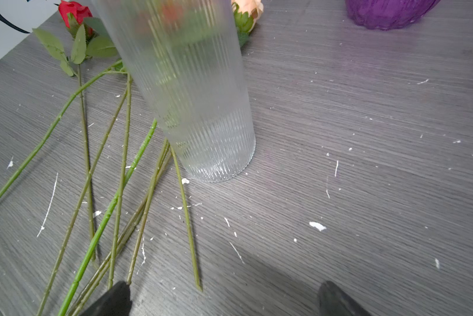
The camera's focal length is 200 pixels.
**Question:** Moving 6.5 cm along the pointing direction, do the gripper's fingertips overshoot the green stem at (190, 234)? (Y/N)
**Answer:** N.

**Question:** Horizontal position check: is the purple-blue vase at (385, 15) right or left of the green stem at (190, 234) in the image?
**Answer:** right

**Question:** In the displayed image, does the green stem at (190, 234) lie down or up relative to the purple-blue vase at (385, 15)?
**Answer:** down

